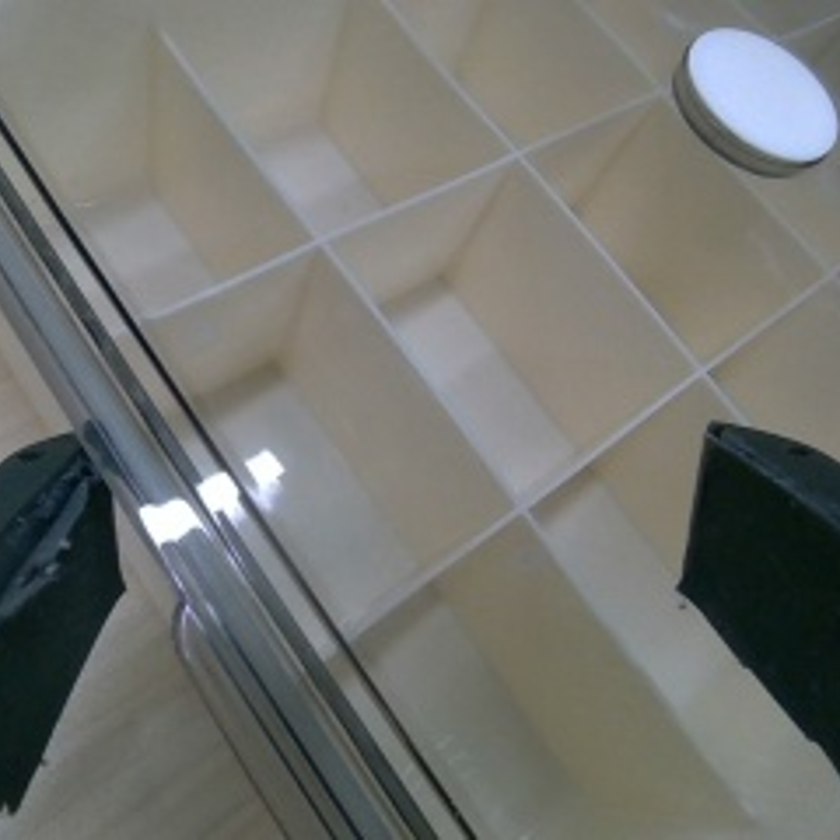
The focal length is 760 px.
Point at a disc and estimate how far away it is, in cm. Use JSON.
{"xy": [754, 99], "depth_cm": 15.2}
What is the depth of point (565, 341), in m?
0.186
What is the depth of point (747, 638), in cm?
8.7
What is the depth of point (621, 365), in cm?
17.6
